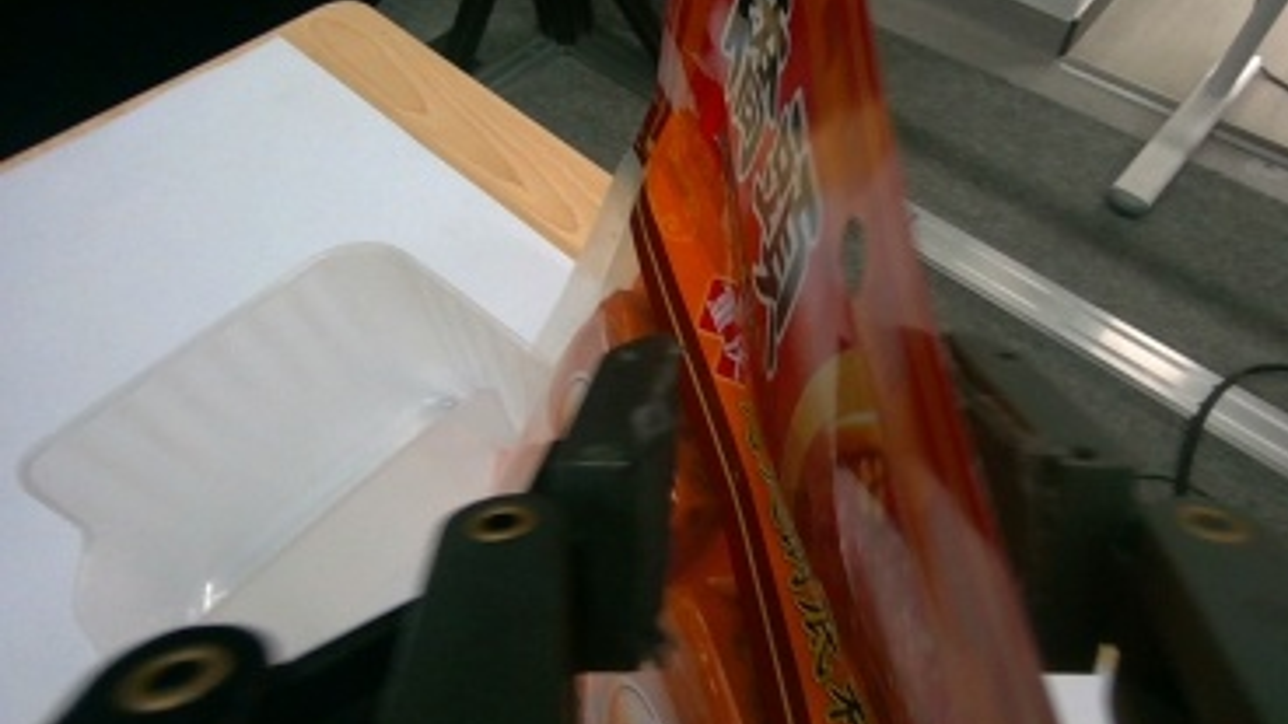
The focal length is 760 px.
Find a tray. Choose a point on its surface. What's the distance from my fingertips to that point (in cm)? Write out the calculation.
Where the fingertips would meet: pixel (800, 396), depth ≈ 11.2 cm
Tray: pixel (264, 421), depth ≈ 27.5 cm
Ahead = object depth - fingertip depth = 27.5 - 11.2 = 16.3 cm
Right of the fingertips ≈ -18.2 cm
Down from the fingertips ≈ 1.9 cm
Total distance = √(ahead² + right² + down²) = √(16.3² + (-18.2)² + 1.9²) = 24.5 cm
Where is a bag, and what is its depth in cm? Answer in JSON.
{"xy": [789, 316], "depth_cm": 9.5}
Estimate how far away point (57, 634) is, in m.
0.281
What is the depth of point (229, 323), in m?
0.246
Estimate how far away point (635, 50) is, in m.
1.466
